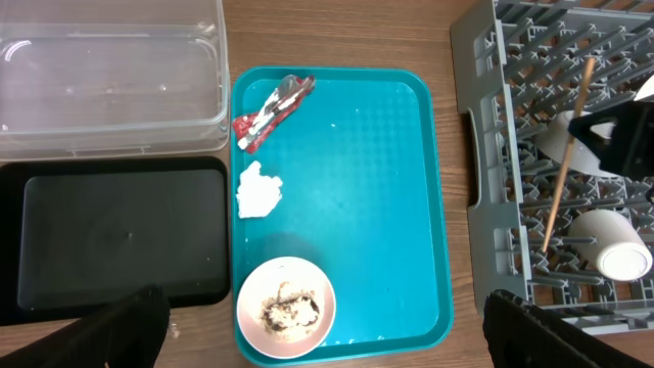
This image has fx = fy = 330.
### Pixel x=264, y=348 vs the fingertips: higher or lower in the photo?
Pixel x=264, y=348 is lower in the photo.

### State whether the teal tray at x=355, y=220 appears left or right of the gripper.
Relative to the end effector, the teal tray at x=355, y=220 falls on the right.

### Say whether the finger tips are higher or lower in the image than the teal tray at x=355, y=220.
In the image, the finger tips appear lower than the teal tray at x=355, y=220.

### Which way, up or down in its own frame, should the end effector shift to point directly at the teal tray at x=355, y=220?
In the tool frame, the vertical direction toward the teal tray at x=355, y=220 is down.

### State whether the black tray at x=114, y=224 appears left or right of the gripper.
Relative to the end effector, the black tray at x=114, y=224 falls on the left.

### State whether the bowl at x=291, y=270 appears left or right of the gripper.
Relative to the end effector, the bowl at x=291, y=270 falls on the left.

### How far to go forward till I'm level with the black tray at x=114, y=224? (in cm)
Looking down the gripper's axis, the fingertips are behind the black tray at x=114, y=224 by 29.2cm.

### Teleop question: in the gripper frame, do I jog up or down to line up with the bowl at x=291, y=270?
In the gripper's frame, pointing straight at the bowl at x=291, y=270 requires the gripper to move down.

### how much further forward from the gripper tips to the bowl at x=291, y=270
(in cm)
Measured along the approach axis, the fingertips are short of the bowl at x=291, y=270 by 26.9cm.

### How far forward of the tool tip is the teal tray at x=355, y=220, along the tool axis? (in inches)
For the fingertips to be even with the teal tray at x=355, y=220, the arm must advance 13.4in.

